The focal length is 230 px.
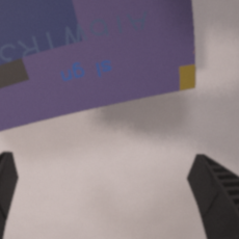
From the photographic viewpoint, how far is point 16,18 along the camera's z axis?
8.6cm

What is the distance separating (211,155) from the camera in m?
0.235

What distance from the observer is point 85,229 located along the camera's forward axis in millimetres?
274

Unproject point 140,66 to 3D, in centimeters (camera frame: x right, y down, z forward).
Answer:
(1.0, -2.6, 10.9)

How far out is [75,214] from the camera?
253 millimetres

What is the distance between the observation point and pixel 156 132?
20.6cm

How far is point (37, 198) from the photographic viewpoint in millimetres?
229

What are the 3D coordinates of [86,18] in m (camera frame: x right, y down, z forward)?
(-0.013, -0.044, 0.093)

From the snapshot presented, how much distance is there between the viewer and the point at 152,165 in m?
0.228

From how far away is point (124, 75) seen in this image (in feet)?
0.363

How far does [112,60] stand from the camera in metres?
0.106
